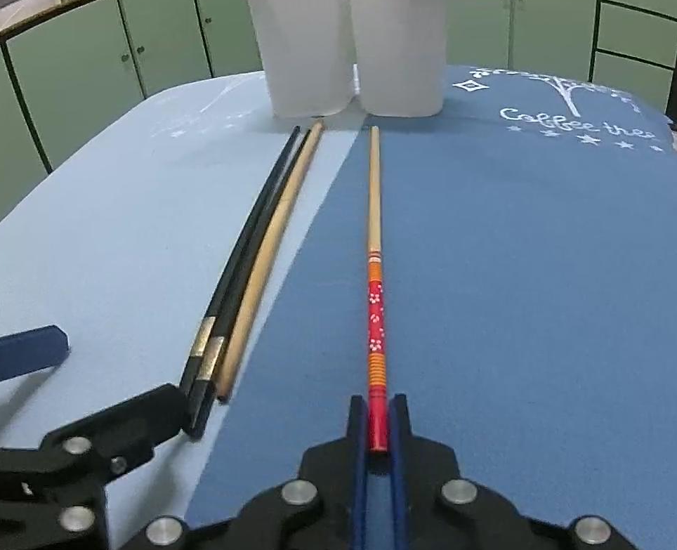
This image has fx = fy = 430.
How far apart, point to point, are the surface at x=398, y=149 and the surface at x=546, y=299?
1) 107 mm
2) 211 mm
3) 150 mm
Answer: 3)
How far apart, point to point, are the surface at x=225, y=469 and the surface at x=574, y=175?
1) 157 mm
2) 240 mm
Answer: 2)
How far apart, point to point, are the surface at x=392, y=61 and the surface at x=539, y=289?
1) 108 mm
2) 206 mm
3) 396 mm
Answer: 2)
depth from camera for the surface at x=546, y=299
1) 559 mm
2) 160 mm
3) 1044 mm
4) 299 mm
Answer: 2)
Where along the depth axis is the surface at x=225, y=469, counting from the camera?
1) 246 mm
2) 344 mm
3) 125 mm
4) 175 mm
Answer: 3)
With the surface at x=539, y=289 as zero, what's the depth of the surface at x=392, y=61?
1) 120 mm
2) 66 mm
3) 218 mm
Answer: 1)
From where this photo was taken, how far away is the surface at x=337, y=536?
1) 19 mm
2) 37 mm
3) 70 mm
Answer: 3)
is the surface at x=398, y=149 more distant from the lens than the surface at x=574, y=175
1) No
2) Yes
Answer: 2)
